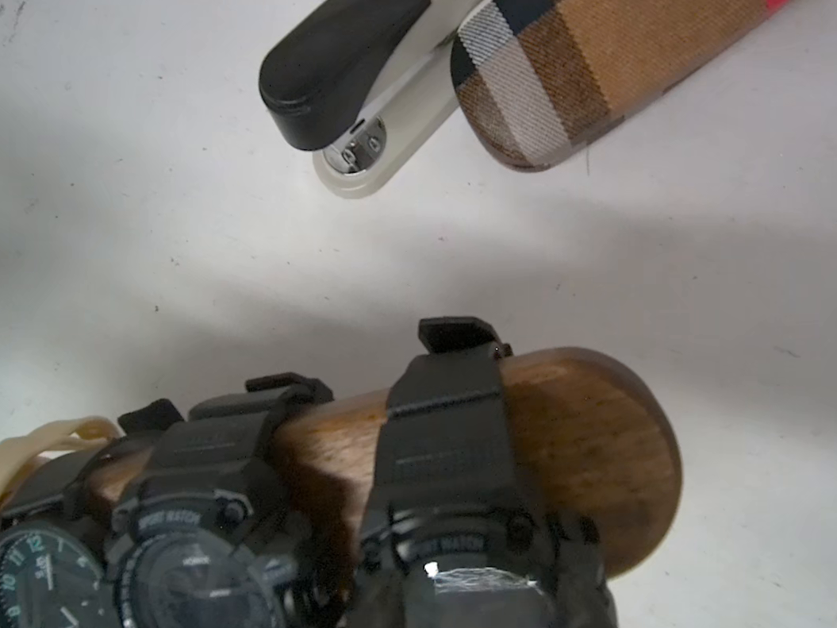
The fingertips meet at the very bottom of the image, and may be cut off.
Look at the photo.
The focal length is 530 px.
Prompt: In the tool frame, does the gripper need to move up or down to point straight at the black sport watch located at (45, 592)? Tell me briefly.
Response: Move down.

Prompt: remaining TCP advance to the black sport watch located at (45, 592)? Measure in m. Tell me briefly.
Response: 0.023 m along the approach axis.

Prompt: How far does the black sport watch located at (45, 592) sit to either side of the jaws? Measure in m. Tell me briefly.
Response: From here, 0.104 m left.

